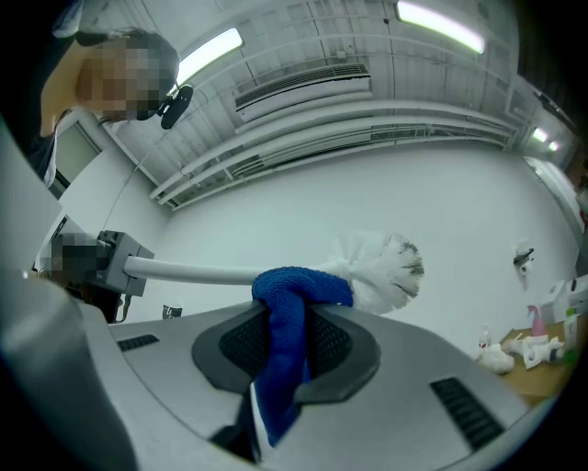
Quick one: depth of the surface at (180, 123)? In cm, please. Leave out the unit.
113.4
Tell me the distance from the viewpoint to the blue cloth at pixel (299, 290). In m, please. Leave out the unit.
0.092
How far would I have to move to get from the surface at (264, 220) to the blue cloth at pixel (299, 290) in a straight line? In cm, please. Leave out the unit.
112.9
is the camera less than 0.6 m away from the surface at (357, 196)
no
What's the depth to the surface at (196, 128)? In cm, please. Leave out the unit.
124.5
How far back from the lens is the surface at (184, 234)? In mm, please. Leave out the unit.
1511
